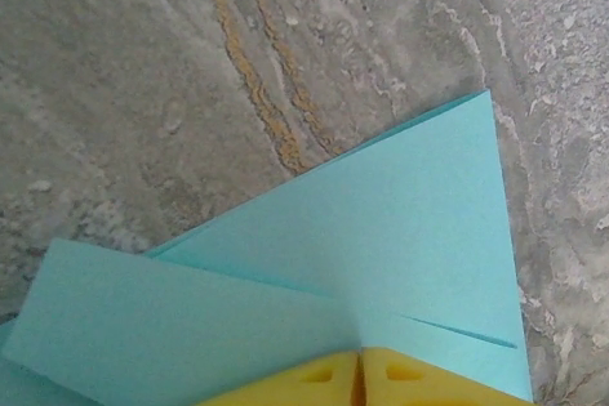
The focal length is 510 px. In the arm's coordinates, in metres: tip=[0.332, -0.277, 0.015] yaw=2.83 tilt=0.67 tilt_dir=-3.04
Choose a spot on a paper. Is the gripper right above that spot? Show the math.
Paper: at (143, 335)
Spot straight below the gripper: (352, 374)
Gap right in the image ≈ -0.036 m
Gap up in the image ≈ 0.020 m
Image right, in the arm's axes = (cos(yaw), sin(yaw)) = (cos(2.83), sin(2.83)) = (-0.952, 0.307)
Image up, in the arm's axes = (-sin(yaw), cos(yaw)) = (-0.307, -0.952)
Move = gap right · image right + gap up · image up = -0.036 · (-0.952, 0.307) + 0.020 · (-0.307, -0.952) = (0.028, -0.030) m
Target = tip + move = (0.332, -0.277) + (0.028, -0.030) = (0.360, -0.307) m
Distance to move = √(0.028² + (-0.030)²) = 0.041 m
Lined up (within 0.02 m)? 0.041 ≥ 0.02, so no
